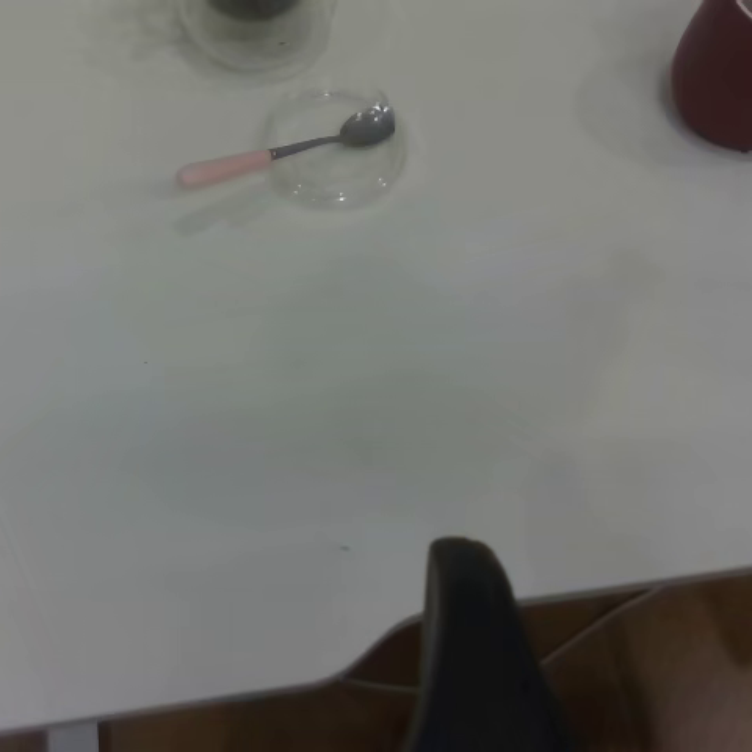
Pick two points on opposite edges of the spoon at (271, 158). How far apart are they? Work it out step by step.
Real span: about 13.2 cm
Endpoints: (184, 186), (393, 119)
Span in the image = sqrt((393 - 184)^2 + (186 - 119)^2) = 219 px
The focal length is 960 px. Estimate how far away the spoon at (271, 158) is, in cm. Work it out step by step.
Depth = focal length * real span / span in the image = 960 * 13.2 / 219 = 57.9 cm
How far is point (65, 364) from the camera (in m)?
0.52
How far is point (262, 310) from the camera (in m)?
0.53
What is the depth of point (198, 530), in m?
0.48
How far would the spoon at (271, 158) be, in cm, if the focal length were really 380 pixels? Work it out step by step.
Depth = focal length * real span / span in the image = 380 * 13.2 / 219 = 22.9 cm
